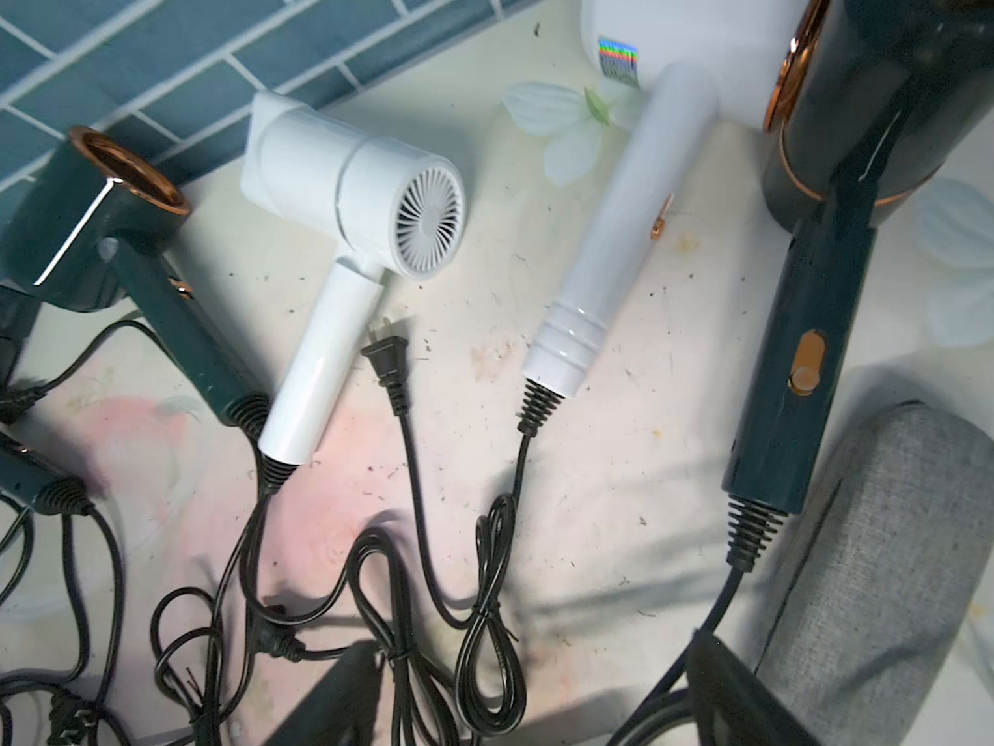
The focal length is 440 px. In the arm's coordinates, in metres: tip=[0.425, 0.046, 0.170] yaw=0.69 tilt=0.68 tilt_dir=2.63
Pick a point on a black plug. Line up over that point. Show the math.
Black plug: pixel (383, 351)
Spot straight below the gripper: (601, 548)
Gap right in the image ≈ -0.133 m
Gap up in the image ≈ 0.109 m
Image right, in the arm's axes = (cos(yaw), sin(yaw)) = (cos(0.69), sin(0.69)) = (0.771, 0.637)
Image up, in the arm's axes = (-sin(yaw), cos(yaw)) = (-0.637, 0.771)
Move = gap right × image right + gap up × image up = -0.133 × (0.771, 0.637) + 0.109 × (-0.637, 0.771) = (-0.172, -0.001) m
Target = tip + move = (0.425, 0.046) + (-0.172, -0.001) = (0.253, 0.045) m
Distance to move = √((-0.172)² + (-0.001)²) = 0.172 m
Lined up to begin with (within 0.02 m)? 0.172 ≥ 0.02, so no
